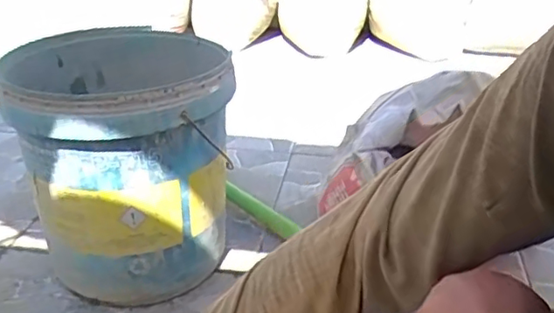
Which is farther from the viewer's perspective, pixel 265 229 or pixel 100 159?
pixel 265 229

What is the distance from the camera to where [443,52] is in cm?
182.6

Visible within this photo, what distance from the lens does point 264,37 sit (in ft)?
6.22

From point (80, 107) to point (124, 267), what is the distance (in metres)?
0.24

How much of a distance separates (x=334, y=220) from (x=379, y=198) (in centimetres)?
4.6

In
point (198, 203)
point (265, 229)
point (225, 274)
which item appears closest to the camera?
point (198, 203)

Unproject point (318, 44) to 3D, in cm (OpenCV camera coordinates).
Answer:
(12.7, -34.4, 182.6)

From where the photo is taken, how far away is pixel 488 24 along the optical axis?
190.7 cm

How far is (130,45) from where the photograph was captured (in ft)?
3.06

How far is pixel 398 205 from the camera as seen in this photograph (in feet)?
1.31

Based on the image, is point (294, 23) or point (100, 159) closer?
point (100, 159)

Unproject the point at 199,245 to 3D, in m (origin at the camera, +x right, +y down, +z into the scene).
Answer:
(-0.110, 0.126, 0.847)

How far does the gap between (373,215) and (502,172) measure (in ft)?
0.37

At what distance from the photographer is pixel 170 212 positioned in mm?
791

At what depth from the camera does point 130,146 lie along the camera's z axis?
2.343 feet

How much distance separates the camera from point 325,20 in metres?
1.84

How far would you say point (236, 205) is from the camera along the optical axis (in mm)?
1050

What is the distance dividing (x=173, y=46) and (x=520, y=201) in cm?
71.1

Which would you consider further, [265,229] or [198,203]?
[265,229]

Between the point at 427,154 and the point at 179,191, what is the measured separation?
45.2cm

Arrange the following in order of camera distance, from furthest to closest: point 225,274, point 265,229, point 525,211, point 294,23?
point 294,23, point 265,229, point 225,274, point 525,211

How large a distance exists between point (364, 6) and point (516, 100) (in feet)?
5.12

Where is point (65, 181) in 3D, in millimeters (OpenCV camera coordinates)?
(-264, 31, 739)
